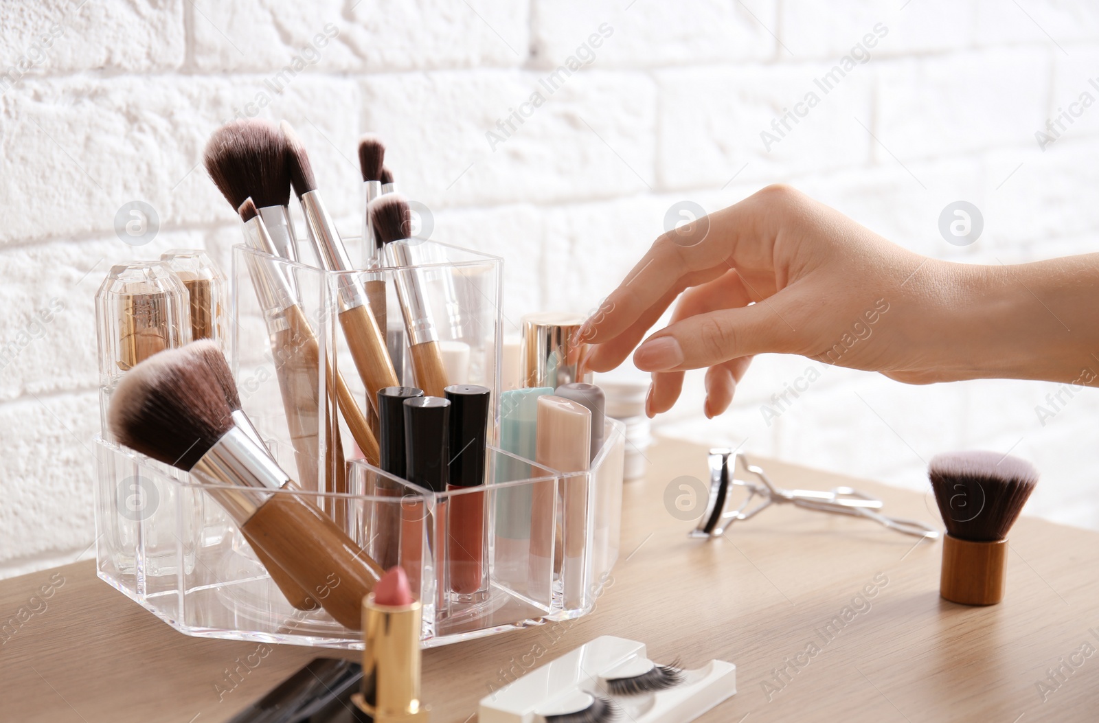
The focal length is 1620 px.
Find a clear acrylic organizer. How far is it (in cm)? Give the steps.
Pixel: (355, 491)
Edges: (100, 487), (619, 478)
Span in the image = sqrt((619 - 100)^2 + (487 - 478)^2) = 519 px
Real span ≈ 20.2 cm
Depth = focal length * real span / span in the image = 1620 * 20.2 / 519 = 63.1 cm
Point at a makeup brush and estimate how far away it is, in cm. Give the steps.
Pixel: (349, 283)
Edges: (284, 121), (376, 411)
Span in the image = sqrt((376 - 284)^2 + (411 - 121)^2) = 304 px
Real span ≈ 12.0 cm
Depth = focal length * real span / span in the image = 1620 * 12.0 / 304 = 63.9 cm
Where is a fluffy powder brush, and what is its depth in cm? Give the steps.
Pixel: (978, 520)
Edges: (970, 604), (985, 452)
Span in the image = sqrt((985 - 970)^2 + (604 - 452)^2) = 153 px
Real span ≈ 6.4 cm
Depth = focal length * real span / span in the image = 1620 * 6.4 / 153 = 67.8 cm
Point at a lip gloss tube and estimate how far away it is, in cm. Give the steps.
Pixel: (466, 501)
Edges: (466, 600), (468, 384)
Span in the image = sqrt((468 - 466)^2 + (600 - 384)^2) = 216 px
Real span ≈ 8.1 cm
Depth = focal length * real span / span in the image = 1620 * 8.1 / 216 = 60.8 cm
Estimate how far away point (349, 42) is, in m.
0.795
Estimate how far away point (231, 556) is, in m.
0.622
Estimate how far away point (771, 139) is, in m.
1.048
